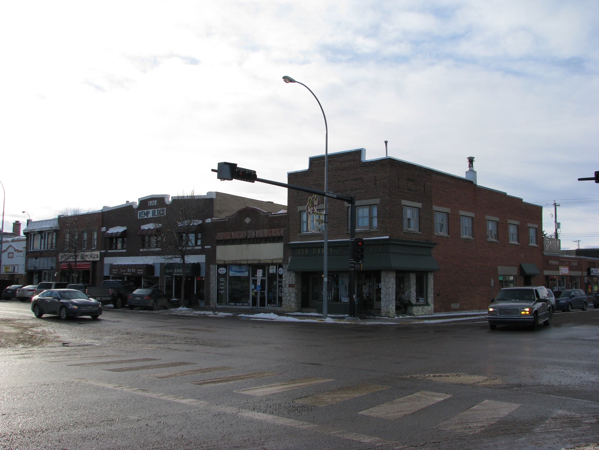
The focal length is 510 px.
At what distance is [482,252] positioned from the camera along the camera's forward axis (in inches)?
1410

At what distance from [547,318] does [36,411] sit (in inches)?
811

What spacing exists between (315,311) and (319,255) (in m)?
3.47

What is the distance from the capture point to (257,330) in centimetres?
1980

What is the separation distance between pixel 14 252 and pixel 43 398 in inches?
2552

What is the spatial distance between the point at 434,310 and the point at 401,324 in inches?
272

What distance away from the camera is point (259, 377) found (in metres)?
9.88

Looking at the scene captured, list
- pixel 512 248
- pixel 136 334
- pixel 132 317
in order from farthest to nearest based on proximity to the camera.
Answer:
1. pixel 512 248
2. pixel 132 317
3. pixel 136 334

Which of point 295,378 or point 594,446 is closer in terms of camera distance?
point 594,446

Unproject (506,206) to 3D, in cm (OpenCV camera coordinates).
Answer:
(1570, -140, 3894)

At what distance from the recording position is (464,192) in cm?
3466

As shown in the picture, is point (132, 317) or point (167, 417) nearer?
point (167, 417)

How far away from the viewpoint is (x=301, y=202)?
3278 cm

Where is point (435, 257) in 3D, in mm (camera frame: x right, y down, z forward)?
(8320, 1976, 31438)

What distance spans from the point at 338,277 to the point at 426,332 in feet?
39.5

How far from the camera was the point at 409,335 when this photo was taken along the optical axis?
18.1 metres

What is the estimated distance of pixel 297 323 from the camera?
24.5 meters

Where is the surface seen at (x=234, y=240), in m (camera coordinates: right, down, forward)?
(-4.69, 1.13, 36.91)

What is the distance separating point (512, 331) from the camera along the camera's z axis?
19453 millimetres

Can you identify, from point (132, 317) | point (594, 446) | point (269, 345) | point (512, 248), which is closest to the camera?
point (594, 446)

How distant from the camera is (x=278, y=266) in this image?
34.3 metres

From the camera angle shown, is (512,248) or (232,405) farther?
(512,248)

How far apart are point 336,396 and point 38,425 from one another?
4238mm
